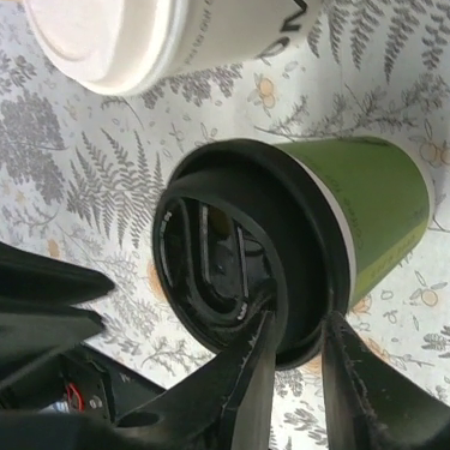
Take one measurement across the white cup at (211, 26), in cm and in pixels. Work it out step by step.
Physical span ≈ 12.8 cm
Endpoints: (30, 26), (311, 26)
Span in the image = 311 − 30 = 281 px
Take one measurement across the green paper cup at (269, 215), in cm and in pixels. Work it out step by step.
Physical span ≈ 7.9 cm
Endpoints: (197, 148), (360, 299)
Span in the image = √((360 − 197)² + (299 − 148)²) = 222 px
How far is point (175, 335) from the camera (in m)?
0.44
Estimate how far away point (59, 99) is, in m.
0.43
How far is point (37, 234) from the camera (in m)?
0.54
